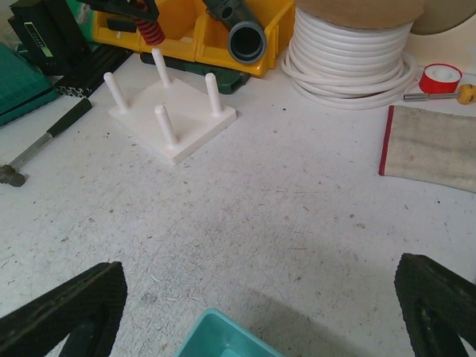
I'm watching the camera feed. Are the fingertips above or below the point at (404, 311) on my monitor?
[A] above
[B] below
A

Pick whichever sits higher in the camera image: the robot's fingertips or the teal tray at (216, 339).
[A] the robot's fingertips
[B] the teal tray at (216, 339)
A

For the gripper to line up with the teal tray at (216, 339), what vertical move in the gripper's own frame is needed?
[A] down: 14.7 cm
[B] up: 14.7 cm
A

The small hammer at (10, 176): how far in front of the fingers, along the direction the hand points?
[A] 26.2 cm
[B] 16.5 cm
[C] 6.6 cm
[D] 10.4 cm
A

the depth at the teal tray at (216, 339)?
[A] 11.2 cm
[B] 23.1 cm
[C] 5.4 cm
B

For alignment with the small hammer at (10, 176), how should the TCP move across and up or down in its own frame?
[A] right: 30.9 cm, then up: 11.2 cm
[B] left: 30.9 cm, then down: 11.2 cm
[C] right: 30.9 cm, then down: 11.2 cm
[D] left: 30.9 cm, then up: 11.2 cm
B

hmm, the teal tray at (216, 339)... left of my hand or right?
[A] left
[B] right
A

